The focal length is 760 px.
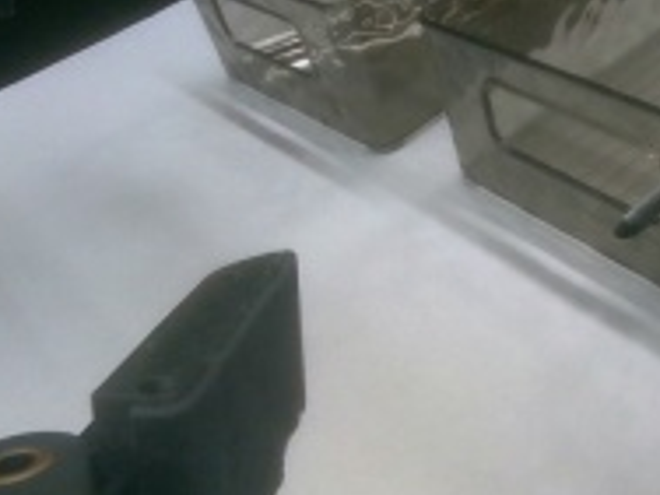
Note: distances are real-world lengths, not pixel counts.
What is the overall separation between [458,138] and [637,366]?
123 millimetres

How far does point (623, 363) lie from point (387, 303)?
91mm

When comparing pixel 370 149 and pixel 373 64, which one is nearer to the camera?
pixel 373 64

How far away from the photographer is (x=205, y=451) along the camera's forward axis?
7.0 centimetres

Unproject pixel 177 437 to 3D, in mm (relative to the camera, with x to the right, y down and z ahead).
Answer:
(-13, 16, 68)

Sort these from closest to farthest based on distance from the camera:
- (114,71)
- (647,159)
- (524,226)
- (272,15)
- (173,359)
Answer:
(173,359), (647,159), (524,226), (272,15), (114,71)

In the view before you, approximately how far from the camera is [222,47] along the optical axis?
1.424 ft

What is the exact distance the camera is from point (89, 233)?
14.94 inches

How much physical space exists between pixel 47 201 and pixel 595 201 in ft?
0.913

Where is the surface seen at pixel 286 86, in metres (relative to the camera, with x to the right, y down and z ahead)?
(-0.020, -0.082, 0.398)

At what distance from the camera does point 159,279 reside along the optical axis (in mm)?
339

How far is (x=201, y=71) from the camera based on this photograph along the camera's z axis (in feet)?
1.551

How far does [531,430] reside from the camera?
228 millimetres

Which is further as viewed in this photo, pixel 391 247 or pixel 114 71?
pixel 114 71

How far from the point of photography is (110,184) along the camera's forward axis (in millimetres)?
407

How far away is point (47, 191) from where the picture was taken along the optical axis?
41.8 centimetres

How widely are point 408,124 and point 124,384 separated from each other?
29.9cm

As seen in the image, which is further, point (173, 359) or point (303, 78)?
point (303, 78)

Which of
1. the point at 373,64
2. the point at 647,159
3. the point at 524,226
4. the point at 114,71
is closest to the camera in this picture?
the point at 647,159

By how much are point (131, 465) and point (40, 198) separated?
371mm

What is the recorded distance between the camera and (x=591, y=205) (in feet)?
0.842

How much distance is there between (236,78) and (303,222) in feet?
0.469

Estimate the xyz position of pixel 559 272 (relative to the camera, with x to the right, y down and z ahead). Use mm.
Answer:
(85, 9, 271)
